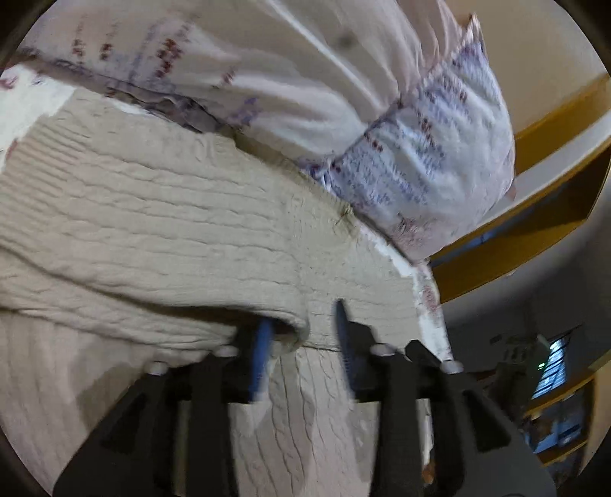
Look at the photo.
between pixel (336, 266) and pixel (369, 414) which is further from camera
pixel (336, 266)

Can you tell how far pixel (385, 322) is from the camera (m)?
0.282

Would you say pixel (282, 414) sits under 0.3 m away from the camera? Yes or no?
Yes

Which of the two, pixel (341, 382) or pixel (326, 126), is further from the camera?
pixel (326, 126)

